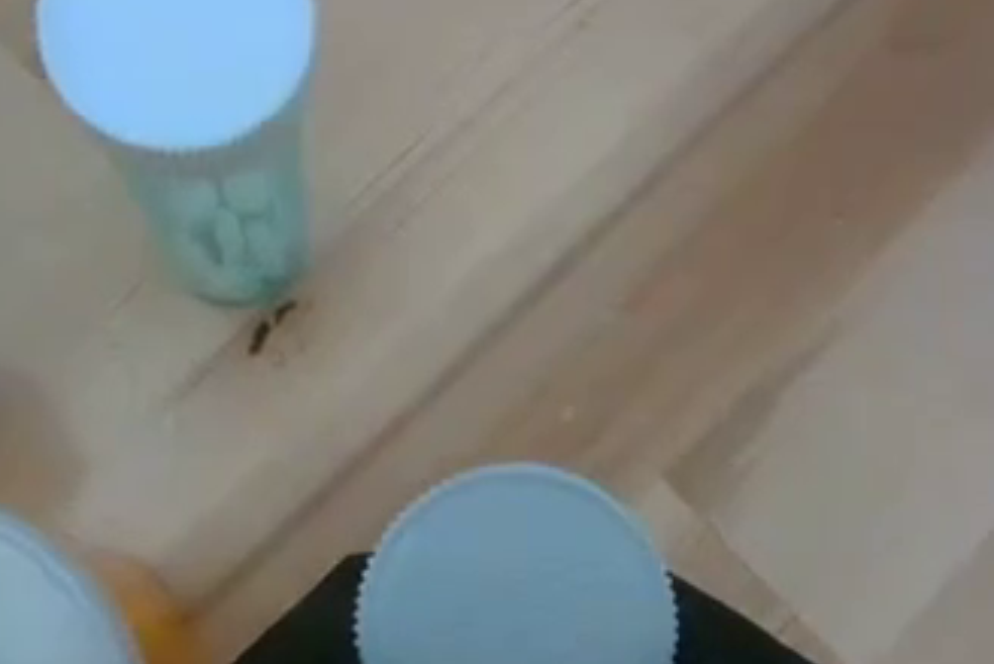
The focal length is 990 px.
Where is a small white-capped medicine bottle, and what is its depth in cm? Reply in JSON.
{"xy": [516, 626], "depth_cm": 7.9}
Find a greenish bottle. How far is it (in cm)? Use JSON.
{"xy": [186, 56], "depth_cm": 8.9}
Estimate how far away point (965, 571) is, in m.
0.150
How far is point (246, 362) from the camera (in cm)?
14.7
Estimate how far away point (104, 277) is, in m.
0.147
